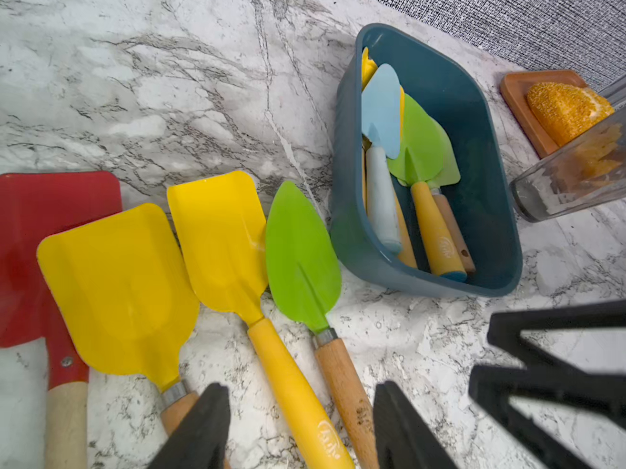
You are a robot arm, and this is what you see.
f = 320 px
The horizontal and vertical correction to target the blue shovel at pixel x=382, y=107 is 3.3 in right and 1.3 in up.
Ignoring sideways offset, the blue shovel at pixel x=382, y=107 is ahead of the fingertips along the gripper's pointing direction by 10.4 in.
